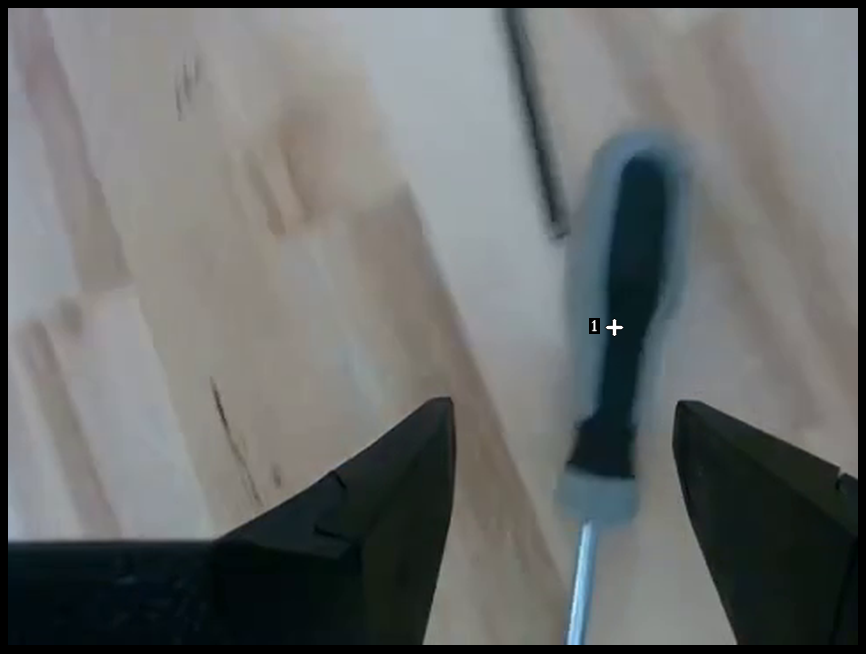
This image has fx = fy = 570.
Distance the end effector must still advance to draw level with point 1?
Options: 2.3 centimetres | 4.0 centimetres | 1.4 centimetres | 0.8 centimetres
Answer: 4.0 centimetres
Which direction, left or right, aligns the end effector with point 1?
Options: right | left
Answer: right
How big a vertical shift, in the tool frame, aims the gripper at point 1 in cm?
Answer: Up: 0.5 centimetres
